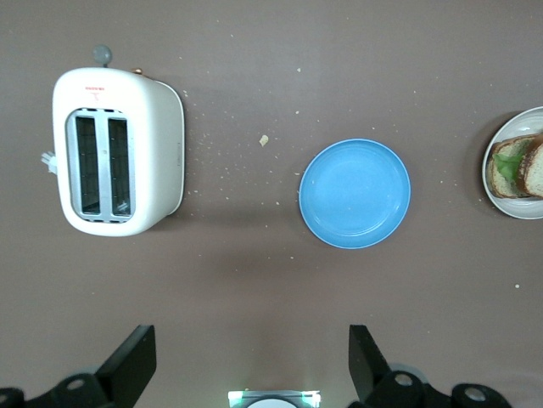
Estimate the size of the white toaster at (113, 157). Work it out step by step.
Actual size ≈ 21.7 cm
Endpoints: (113, 69), (113, 235)
Size in the image = 235 − 69 = 166 px
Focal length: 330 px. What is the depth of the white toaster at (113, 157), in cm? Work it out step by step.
Distance = focal length × actual size / size in the image = 330 × 21.7 / 166 = 43.1 cm
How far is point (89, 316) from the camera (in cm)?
66.0
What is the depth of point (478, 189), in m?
0.605
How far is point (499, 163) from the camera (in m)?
0.570
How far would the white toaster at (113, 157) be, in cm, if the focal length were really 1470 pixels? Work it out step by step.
Distance = focal length × actual size / size in the image = 1470 × 21.7 / 166 = 192.2 cm
